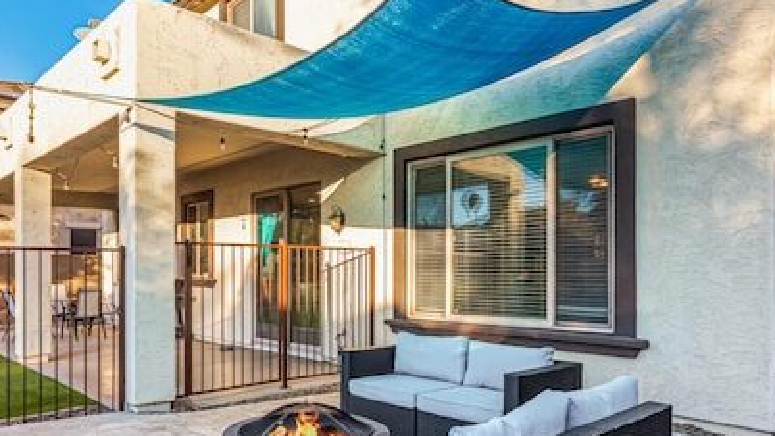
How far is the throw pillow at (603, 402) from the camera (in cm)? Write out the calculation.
Edge pixels: (568, 413), (639, 389)
True span ≈ 36.6 cm
Span in the image = √((639 − 568)² + (413 − 389)²) = 75 px
Focal length ≈ 580 px
Distance from the camera = focal length × true span / span in the image = 580 × 36.6 / 75 = 283.0 cm
